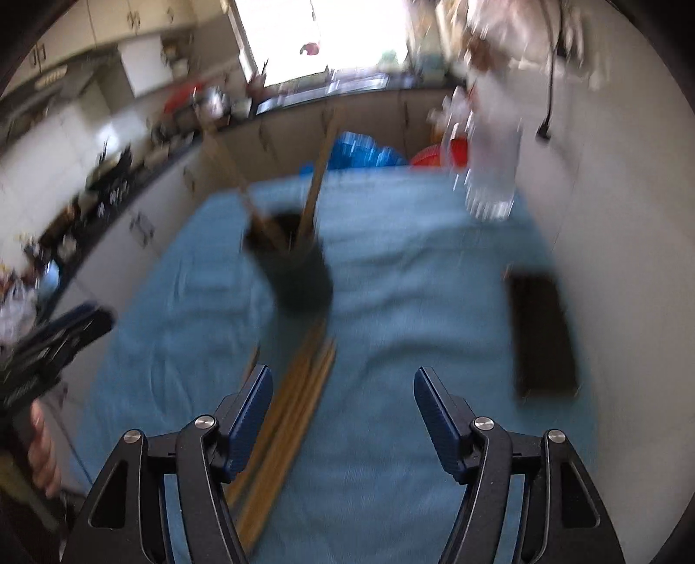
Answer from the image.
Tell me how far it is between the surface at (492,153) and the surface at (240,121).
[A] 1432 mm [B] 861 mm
[A]
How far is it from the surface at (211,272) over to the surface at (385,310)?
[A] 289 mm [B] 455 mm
[A]
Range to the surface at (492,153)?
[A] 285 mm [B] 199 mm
[A]
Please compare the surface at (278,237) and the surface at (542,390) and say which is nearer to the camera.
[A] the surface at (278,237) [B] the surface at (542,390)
[B]
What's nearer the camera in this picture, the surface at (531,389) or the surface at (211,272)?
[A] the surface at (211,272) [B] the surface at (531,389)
[B]
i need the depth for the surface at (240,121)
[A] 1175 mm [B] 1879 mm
[A]
